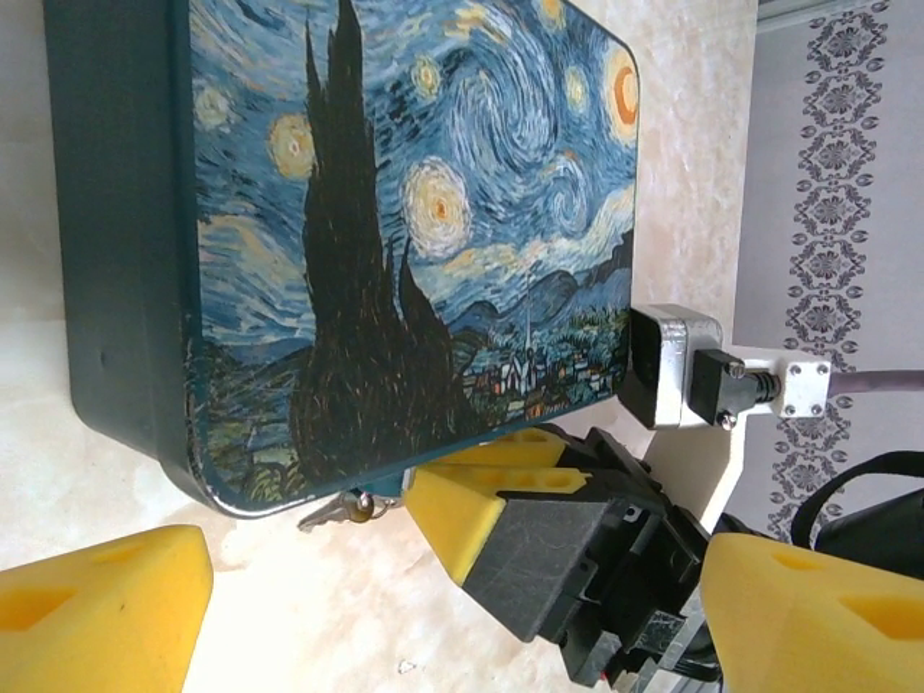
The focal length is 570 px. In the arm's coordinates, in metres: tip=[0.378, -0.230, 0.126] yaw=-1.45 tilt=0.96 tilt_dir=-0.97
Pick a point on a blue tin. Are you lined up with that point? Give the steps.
Blue tin: pixel (406, 217)
Going straight down, the gripper lands at: (320, 510)
Error right in the image ≈ 0.023 m
Error up in the image ≈ 0.062 m
Image right, in the arm's axes = (cos(yaw), sin(yaw)) = (cos(-1.45), sin(-1.45)) = (0.121, -0.993)
Image up, in the arm's axes = (-sin(yaw), cos(yaw)) = (0.993, 0.121)
Move = error right · image right + error up · image up = 0.023 · (0.121, -0.993) + 0.062 · (0.993, 0.121) = (0.064, -0.015) m
Target = tip + move = (0.378, -0.230) + (0.064, -0.015) = (0.442, -0.245) m
Distance to move = √(0.064² + (-0.015)²) = 0.066 m
Lined up (within 0.02 m)? 0.066 ≥ 0.02, so no
